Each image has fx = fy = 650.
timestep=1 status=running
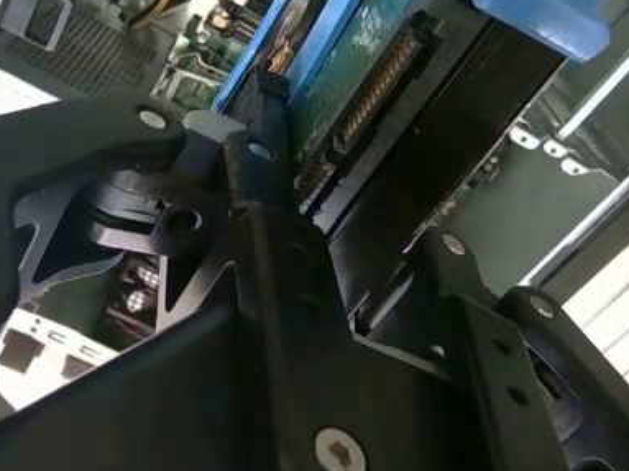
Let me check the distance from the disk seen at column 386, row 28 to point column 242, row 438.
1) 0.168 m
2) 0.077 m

2

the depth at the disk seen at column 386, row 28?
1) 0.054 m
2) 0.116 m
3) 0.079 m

2

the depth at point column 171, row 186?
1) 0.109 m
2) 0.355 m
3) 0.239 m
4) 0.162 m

1

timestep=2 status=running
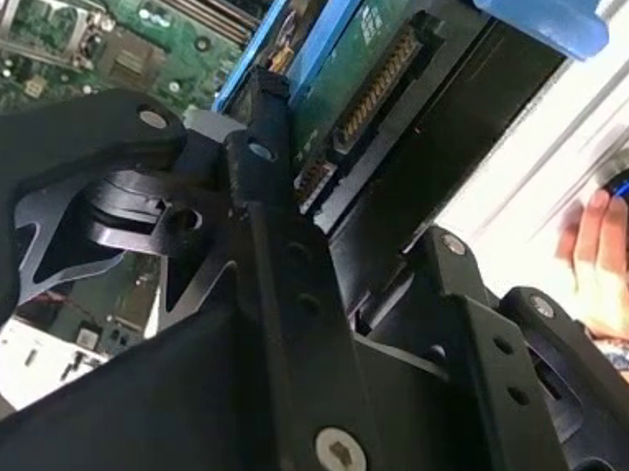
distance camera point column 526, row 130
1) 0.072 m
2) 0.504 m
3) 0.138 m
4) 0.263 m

2

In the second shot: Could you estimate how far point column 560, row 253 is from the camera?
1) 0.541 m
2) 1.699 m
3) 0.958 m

1

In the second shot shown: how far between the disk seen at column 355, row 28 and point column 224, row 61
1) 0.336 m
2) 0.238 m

1

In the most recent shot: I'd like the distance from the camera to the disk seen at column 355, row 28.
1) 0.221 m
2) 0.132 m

2

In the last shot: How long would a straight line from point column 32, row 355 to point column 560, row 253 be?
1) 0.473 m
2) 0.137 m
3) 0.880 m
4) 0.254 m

1

